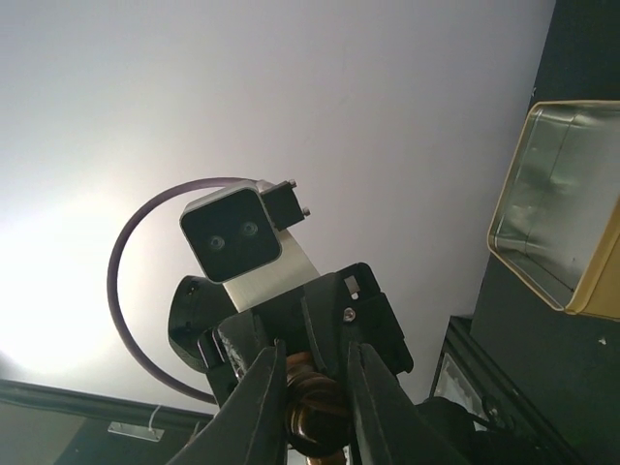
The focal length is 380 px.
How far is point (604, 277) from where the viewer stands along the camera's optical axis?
310 millimetres

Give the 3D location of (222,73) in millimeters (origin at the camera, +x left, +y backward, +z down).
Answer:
(140, -633, -269)

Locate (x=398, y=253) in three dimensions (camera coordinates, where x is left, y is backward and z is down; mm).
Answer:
(-165, -677, 35)

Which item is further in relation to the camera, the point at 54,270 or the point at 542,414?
the point at 54,270

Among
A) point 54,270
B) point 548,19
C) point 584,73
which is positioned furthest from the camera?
point 54,270

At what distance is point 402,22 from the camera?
0.602 m

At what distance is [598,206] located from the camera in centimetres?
38.6

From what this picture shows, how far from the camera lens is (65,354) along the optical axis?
0.772 meters

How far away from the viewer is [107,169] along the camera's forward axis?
68.0 cm

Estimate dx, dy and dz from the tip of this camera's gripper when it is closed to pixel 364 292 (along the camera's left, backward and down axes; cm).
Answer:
(-3.0, -11.8, 0.0)

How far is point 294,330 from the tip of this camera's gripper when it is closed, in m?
0.092

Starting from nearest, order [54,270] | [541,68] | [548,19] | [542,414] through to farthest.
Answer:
[542,414]
[541,68]
[548,19]
[54,270]

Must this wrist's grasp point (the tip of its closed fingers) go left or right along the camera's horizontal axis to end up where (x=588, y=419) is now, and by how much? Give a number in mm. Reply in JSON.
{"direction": "right", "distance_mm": 262}

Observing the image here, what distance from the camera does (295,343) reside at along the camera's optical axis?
0.183 meters

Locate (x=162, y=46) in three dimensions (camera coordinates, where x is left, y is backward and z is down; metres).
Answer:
(0.241, -0.629, -0.314)

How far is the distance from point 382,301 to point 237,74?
1.777 ft

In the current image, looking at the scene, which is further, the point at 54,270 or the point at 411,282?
the point at 54,270

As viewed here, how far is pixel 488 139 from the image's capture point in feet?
2.060

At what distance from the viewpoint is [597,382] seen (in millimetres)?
349

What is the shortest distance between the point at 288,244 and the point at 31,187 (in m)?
0.710

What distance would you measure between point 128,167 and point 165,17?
0.847ft

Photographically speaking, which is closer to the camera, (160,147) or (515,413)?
(515,413)

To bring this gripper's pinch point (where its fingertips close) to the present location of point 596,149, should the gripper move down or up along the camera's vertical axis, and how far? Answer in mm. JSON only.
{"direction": "up", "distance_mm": 123}

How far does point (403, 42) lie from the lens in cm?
60.7

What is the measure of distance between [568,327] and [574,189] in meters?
0.155

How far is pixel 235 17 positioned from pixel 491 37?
413 mm

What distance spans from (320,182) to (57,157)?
0.480 meters
